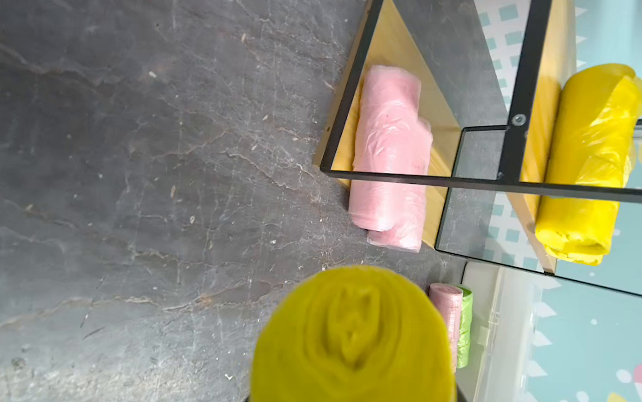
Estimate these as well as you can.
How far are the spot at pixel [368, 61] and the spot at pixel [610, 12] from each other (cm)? 50.5 cm
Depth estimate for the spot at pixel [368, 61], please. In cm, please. 31.4 cm
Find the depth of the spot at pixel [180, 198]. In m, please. 0.216 m
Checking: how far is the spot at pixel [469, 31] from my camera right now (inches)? 20.9 in
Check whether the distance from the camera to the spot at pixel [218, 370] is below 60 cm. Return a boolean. true
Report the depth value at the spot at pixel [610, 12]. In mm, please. 487 mm
